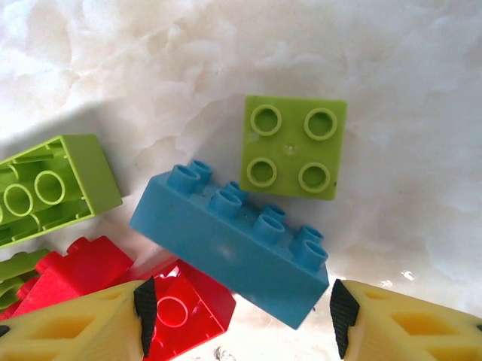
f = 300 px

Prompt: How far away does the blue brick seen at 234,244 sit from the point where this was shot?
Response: About 0.090 m from the camera.

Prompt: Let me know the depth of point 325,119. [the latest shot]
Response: Around 0.088 m.

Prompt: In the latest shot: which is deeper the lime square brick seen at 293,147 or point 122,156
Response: Point 122,156, by depth.

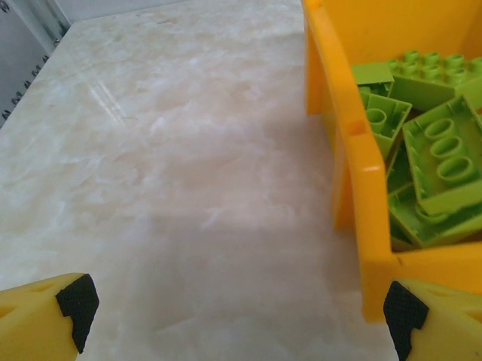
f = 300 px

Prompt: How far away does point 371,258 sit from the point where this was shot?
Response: Close to 0.105 m.

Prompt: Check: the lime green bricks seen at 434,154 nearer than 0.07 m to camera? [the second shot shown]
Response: no

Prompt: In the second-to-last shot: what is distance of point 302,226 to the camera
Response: The depth is 0.111 m.

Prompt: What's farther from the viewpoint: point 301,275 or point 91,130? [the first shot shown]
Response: Point 91,130 is the farther one.

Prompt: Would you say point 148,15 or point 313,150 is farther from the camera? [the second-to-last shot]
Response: It would be point 148,15.

